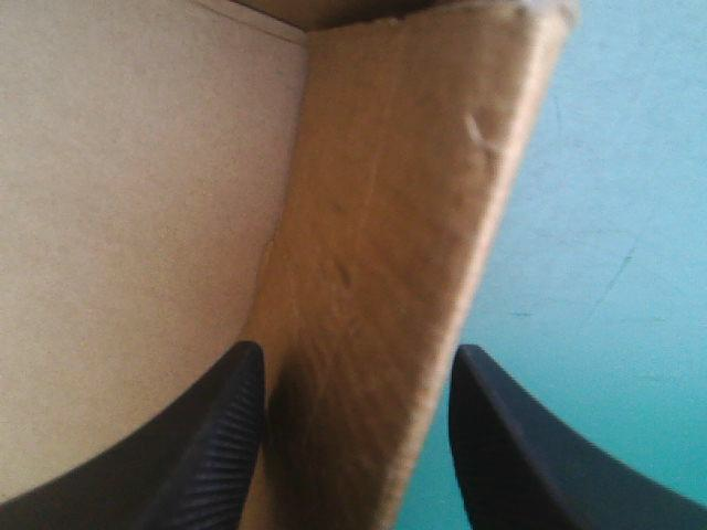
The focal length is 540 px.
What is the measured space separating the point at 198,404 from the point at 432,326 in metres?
0.041

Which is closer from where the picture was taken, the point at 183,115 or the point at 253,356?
the point at 253,356

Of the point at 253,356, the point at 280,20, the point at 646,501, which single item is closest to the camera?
the point at 646,501

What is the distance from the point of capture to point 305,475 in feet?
0.354

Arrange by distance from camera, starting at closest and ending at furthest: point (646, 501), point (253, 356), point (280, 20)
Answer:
point (646, 501), point (253, 356), point (280, 20)

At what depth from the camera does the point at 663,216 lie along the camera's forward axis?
0.181 metres

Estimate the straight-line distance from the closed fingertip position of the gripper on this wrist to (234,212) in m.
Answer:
0.067

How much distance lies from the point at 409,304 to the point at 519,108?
3.2 cm

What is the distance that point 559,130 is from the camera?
0.171 meters

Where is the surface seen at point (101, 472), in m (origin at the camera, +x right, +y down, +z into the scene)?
(-0.032, 0.030, 0.071)

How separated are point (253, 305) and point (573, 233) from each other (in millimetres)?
106

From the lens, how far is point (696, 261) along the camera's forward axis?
7.35 inches

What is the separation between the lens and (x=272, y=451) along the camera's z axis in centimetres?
12.5

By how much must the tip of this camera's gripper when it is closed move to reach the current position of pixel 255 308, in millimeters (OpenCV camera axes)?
(-31, -11, 44)

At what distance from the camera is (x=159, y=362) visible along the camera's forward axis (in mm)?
173

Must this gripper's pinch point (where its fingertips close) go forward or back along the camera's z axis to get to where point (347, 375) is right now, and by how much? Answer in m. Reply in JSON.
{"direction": "back", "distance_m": 0.026}

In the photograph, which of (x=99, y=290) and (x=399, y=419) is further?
(x=99, y=290)

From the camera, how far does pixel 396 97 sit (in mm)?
94

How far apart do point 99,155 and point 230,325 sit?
0.206 ft

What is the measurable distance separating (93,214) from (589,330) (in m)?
0.164

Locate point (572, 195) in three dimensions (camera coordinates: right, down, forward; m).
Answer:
(0.071, -0.014, 0.177)

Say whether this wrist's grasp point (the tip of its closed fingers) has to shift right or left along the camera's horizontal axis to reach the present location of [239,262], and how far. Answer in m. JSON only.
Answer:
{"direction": "left", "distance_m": 0.036}

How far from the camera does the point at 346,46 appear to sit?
12.3 cm

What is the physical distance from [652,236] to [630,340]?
0.038 m

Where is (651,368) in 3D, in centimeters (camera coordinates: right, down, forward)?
(10.6, 4.6, 19.6)

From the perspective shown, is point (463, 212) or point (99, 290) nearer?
point (463, 212)

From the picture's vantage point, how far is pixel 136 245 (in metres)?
0.162
